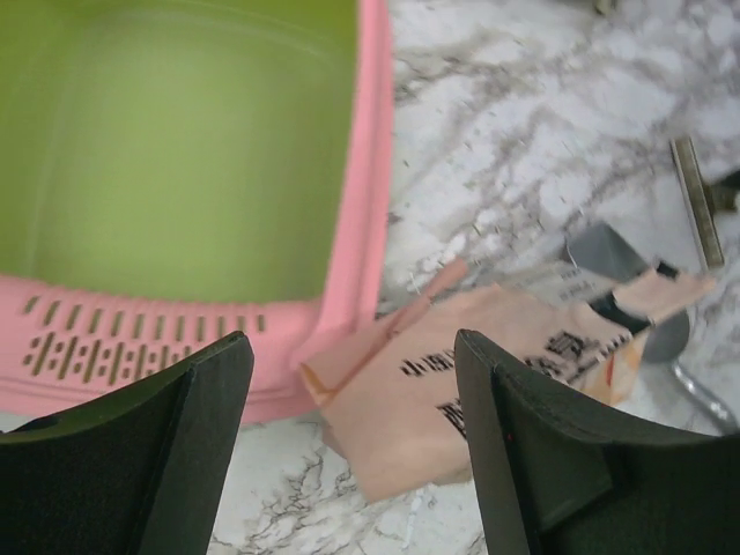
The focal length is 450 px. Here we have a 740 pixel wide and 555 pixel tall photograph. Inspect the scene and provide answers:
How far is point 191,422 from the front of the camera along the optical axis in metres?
0.100

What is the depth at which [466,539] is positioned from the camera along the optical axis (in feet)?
1.221

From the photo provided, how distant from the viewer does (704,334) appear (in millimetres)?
457

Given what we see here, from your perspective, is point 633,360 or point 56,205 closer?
point 633,360

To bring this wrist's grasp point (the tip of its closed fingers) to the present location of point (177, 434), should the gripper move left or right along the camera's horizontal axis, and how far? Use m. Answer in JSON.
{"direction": "left", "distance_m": 0.034}

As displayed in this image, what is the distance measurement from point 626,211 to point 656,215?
0.120ft

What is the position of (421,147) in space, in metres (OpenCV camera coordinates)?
(0.045, -0.129, 0.429)

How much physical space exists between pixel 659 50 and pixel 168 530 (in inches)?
25.46

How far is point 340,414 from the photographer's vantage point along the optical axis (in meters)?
0.192

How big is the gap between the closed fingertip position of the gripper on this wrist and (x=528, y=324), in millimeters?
166

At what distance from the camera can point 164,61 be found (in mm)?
385

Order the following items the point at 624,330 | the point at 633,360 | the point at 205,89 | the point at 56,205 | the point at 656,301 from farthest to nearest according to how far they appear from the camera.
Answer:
the point at 205,89, the point at 56,205, the point at 633,360, the point at 656,301, the point at 624,330

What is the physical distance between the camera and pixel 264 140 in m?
0.392

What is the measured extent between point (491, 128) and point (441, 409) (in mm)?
337

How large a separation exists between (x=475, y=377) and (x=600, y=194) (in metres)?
0.412

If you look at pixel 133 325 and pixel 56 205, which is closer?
pixel 133 325

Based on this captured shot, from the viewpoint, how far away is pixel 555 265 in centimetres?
34.4

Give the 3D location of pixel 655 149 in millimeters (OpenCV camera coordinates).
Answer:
(305, -145, 487)

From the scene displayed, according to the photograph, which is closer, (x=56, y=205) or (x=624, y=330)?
(x=624, y=330)

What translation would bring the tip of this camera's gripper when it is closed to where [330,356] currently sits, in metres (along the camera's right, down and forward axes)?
(-0.015, 0.018, 0.075)

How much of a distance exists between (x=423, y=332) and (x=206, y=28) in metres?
0.341

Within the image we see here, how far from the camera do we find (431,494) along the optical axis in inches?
14.69

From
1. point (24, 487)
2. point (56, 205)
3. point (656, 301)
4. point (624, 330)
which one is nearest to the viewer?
point (24, 487)

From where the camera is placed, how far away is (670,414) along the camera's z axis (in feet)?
1.418

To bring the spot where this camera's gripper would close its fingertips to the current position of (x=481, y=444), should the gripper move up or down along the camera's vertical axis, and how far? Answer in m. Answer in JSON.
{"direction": "down", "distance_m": 0.024}

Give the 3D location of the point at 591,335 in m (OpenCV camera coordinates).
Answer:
(0.121, 0.029, 0.251)

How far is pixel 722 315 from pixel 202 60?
56.4 centimetres
